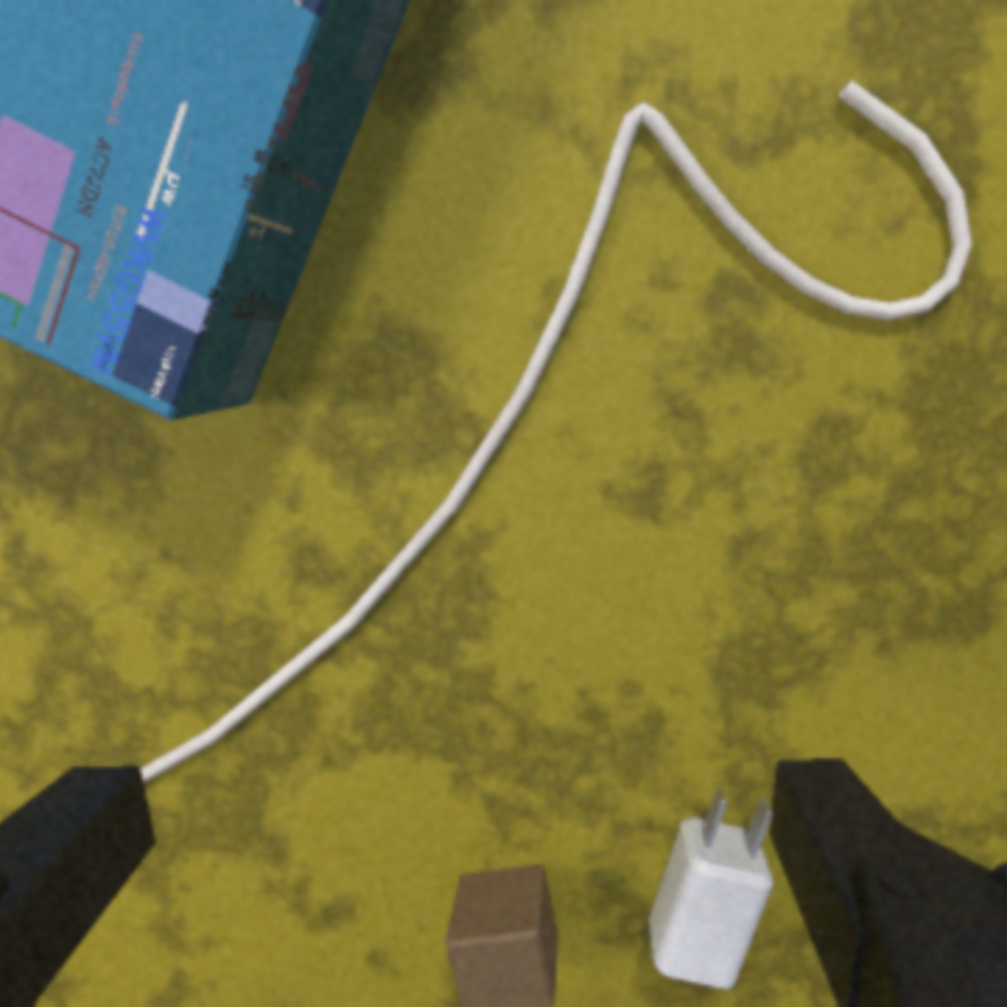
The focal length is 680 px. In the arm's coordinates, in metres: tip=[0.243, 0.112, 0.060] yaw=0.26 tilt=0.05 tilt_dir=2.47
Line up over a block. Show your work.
Block: at (504, 938)
Spot straight below the gripper: (523, 564)
Error right in the image ≈ -0.004 m
Error up in the image ≈ -0.095 m
Image right, in the arm's axes = (cos(yaw), sin(yaw)) = (cos(0.26), sin(0.26)) = (0.966, 0.257)
Image up, in the arm's axes = (-sin(yaw), cos(yaw)) = (-0.257, 0.966)
Move = error right · image right + error up · image up = -0.004 · (0.966, 0.257) + (-0.095) · (-0.257, 0.966) = (0.021, -0.093) m
New position = tip + move = (0.243, 0.112) + (0.021, -0.093) = (0.264, 0.019) m
Length of the move = √(0.021² + (-0.093)²) = 0.095 m
Lined up before moving (within 0.02 m)? 0.095 ≥ 0.02, so no
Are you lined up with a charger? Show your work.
Charger: at (711, 896)
Spot straight below the gripper: (523, 564)
Error right in the image ≈ 0.051 m
Error up in the image ≈ -0.085 m
Image right, in the arm's axes = (cos(yaw), sin(yaw)) = (cos(0.26), sin(0.26)) = (0.966, 0.257)
Image up, in the arm's axes = (-sin(yaw), cos(yaw)) = (-0.257, 0.966)
Move = error right · image right + error up · image up = 0.051 · (0.966, 0.257) + (-0.085) · (-0.257, 0.966) = (0.071, -0.069) m
New position = tip + move = (0.243, 0.112) + (0.071, -0.069) = (0.314, 0.043) m
Length of the move = √(0.071² + (-0.069)²) = 0.099 m
Lined up (within 0.02 m)? 0.099 ≥ 0.02, so no
